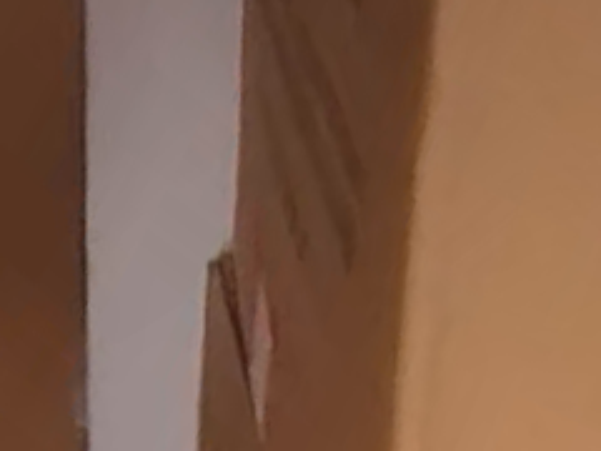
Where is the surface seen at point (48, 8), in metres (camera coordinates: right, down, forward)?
(-0.153, -0.131, 0.918)

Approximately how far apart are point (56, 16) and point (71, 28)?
0.014 metres

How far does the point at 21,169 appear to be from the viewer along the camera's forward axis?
100.3 cm

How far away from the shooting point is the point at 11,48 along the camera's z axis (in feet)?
3.204

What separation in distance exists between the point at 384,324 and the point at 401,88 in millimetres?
44

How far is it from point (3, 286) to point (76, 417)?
0.105 metres

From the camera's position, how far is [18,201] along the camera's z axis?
1.015 metres

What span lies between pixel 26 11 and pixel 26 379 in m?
0.276

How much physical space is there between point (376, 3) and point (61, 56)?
669 mm

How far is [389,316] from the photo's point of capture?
10.53 inches

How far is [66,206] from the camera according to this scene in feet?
3.194

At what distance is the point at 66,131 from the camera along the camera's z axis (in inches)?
37.09

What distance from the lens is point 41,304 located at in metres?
1.022

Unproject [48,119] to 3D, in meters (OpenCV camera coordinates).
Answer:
(-0.159, -0.067, 0.955)

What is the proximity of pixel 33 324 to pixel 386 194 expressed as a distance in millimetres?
802

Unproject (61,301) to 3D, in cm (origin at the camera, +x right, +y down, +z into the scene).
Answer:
(-16.1, 5.1, 101.0)

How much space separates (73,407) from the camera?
1053 millimetres

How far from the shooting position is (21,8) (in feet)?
3.083
